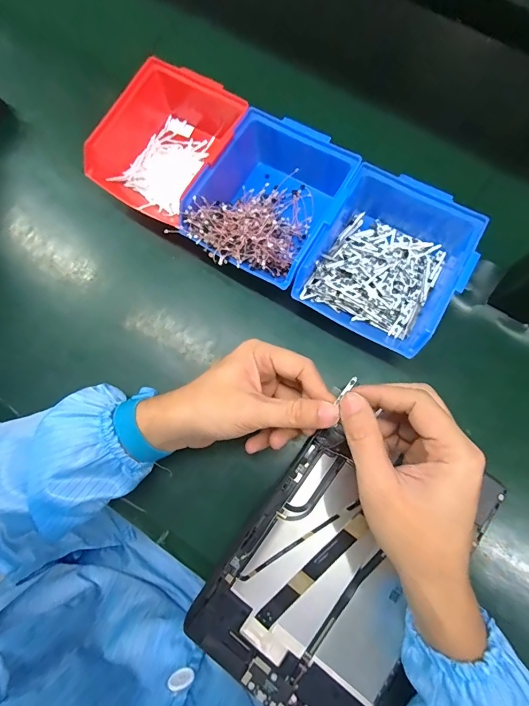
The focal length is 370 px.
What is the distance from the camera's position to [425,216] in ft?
1.223

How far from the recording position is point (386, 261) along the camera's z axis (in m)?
0.371

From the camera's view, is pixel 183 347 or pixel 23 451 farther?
pixel 183 347

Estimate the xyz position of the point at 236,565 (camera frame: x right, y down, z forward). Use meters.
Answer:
(-0.022, 0.171, 0.300)

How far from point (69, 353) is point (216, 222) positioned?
20.2cm

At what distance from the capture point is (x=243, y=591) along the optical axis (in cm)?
29.6

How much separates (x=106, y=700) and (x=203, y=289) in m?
0.334

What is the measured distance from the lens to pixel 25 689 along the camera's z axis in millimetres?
236

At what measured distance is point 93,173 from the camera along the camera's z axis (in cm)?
37.2

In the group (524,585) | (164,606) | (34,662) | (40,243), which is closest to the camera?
(34,662)

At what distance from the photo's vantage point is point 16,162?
1.422 ft

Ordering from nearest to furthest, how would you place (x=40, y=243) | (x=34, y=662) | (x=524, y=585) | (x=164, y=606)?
(x=34, y=662), (x=524, y=585), (x=164, y=606), (x=40, y=243)

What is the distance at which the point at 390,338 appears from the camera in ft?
1.150

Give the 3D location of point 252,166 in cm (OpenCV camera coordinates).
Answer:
(-1.3, -20.1, 40.1)

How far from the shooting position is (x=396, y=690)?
0.279 metres

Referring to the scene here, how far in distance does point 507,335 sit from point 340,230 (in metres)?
0.194

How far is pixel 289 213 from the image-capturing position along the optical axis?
388mm

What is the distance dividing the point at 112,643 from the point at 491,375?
0.418m

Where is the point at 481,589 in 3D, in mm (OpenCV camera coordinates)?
(190, 207, 327)

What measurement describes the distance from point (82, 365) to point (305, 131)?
313mm

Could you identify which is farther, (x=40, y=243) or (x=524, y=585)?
(x=40, y=243)

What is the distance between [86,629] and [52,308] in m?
0.301

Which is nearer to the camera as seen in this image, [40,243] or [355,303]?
[355,303]
